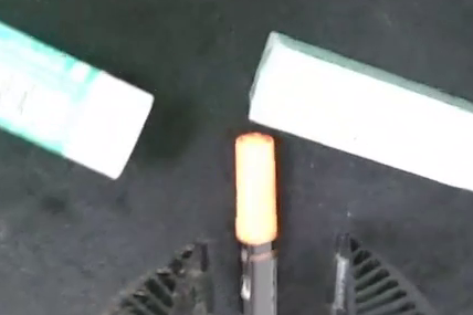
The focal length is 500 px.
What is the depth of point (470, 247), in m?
0.137
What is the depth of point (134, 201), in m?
0.130
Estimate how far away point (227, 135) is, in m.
0.124
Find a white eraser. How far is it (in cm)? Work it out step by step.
Position in the image: (325, 97)
Edge pixels: (370, 159), (400, 77)
Size in pixels = sqrt((400 - 370)**2 + (159 - 77)**2) = 87 px
Physical size ~ 1.9 cm
Distance from the camera = focal length * physical size / size in pixels = 500 * 1.9 / 87 = 10.9 cm
